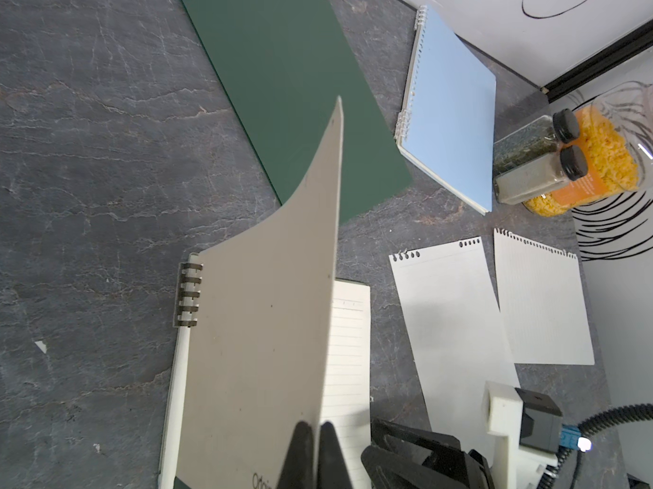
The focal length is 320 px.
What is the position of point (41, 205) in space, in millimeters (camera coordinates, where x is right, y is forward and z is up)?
(-193, 209, 25)

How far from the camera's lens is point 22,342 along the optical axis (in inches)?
7.43

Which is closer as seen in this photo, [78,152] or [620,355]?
[78,152]

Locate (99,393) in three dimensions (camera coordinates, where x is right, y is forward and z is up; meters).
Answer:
(-0.150, 0.203, -0.092)

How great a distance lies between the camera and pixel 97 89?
0.244 m

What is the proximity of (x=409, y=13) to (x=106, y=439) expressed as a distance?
1.981 feet

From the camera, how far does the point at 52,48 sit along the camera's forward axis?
23.4cm

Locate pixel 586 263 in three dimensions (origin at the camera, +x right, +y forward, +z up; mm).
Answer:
(527, 664, -36)

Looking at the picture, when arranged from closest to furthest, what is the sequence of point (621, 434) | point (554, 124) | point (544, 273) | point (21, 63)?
point (21, 63), point (554, 124), point (544, 273), point (621, 434)

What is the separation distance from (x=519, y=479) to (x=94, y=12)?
1.552 ft

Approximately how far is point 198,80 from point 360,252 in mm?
221

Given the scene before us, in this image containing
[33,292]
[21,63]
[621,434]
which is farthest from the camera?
[621,434]

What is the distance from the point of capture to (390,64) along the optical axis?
0.446 metres

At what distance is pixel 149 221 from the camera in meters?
0.242

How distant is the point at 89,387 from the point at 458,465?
29.4cm

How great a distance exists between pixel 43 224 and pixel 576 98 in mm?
926

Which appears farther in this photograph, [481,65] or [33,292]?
[481,65]

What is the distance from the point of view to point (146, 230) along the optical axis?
0.788ft

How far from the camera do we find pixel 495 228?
1.597ft

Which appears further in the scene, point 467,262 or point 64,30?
point 467,262

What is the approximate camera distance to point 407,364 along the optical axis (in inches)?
13.59

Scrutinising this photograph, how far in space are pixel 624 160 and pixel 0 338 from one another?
675 mm

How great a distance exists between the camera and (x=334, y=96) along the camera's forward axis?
1.226 feet
